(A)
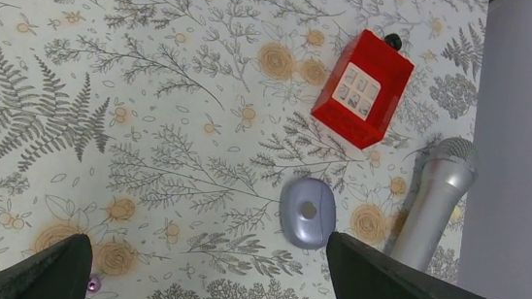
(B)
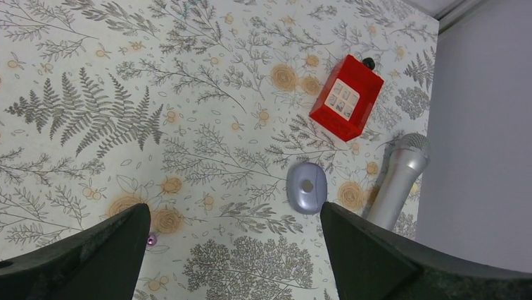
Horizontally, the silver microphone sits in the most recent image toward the right.
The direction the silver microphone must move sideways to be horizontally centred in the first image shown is left.
